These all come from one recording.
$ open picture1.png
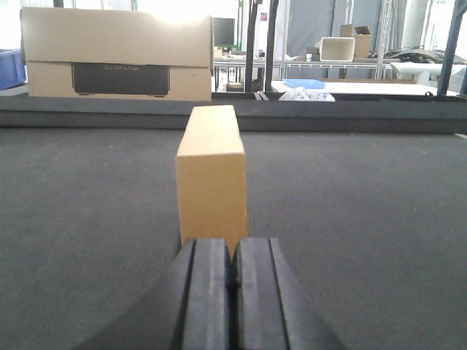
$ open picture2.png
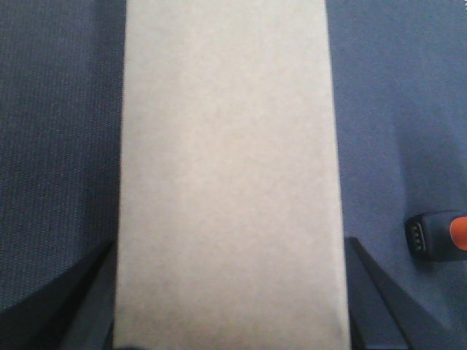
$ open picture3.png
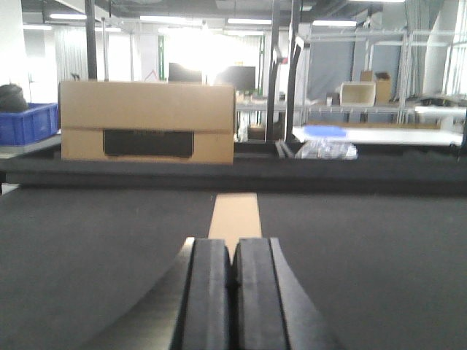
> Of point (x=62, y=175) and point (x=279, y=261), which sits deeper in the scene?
Point (x=62, y=175).
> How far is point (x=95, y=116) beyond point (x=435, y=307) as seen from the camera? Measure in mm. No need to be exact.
475mm.
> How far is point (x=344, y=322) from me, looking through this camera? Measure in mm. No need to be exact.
465mm.
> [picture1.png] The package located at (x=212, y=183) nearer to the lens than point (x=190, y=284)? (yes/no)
No.
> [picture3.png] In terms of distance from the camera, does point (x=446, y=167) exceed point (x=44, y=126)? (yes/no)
No.
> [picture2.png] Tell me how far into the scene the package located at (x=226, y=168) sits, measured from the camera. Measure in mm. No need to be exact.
81mm.
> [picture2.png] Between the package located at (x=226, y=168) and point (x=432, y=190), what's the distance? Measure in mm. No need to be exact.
396mm.
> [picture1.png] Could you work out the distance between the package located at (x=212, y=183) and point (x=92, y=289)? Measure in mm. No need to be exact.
177mm.
